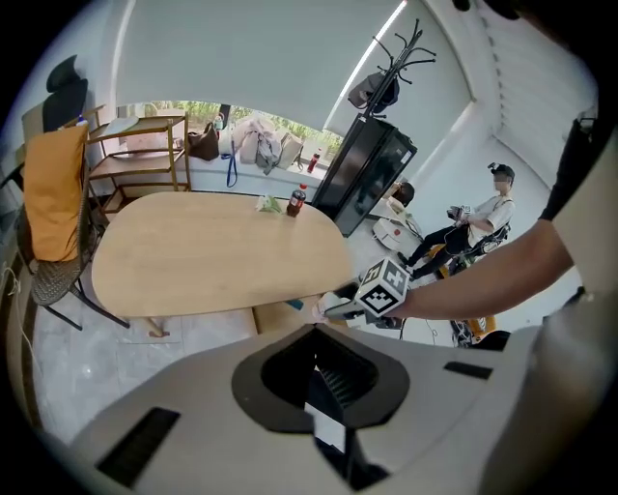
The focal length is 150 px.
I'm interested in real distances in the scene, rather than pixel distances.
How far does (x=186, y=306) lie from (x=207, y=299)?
0.06m

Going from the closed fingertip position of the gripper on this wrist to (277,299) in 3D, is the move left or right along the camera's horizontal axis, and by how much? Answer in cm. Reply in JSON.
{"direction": "left", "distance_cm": 10.3}

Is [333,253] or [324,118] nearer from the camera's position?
[333,253]

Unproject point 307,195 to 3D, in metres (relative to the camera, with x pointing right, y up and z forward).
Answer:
(-0.031, 0.532, 1.411)

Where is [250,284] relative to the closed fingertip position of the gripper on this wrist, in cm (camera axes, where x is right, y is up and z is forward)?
(-18.0, -5.0, 28.4)

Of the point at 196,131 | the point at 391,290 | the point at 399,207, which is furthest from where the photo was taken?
the point at 399,207

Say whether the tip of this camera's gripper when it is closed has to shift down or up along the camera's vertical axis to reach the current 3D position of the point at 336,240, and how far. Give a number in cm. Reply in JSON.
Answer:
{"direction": "up", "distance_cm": 9.4}

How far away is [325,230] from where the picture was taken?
0.70 metres

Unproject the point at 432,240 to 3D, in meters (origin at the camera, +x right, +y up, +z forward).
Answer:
(1.312, 0.092, 1.308)

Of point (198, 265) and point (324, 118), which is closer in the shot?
point (198, 265)

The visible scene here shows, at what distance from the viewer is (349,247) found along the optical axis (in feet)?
4.83

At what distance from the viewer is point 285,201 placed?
2.314 feet

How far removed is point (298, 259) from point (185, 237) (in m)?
0.39

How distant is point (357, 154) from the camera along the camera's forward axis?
2.813 feet

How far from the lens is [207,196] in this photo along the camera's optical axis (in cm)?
51.7

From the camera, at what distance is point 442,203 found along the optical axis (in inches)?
80.40

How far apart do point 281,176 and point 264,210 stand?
71.1 centimetres

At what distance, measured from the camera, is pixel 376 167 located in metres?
0.90

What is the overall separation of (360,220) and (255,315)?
1.26 m

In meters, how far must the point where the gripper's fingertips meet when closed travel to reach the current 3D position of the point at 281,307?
0.44

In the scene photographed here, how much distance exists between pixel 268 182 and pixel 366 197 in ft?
2.73

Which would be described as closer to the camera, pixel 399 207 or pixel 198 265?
pixel 198 265

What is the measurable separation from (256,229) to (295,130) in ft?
4.02

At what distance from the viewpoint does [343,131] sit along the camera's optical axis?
1138 mm

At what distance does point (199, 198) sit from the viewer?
0.49 metres

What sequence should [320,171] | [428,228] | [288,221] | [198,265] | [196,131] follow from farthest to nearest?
[428,228], [320,171], [196,131], [288,221], [198,265]

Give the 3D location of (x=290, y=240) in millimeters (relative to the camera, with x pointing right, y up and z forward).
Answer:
(-80, 33, 564)
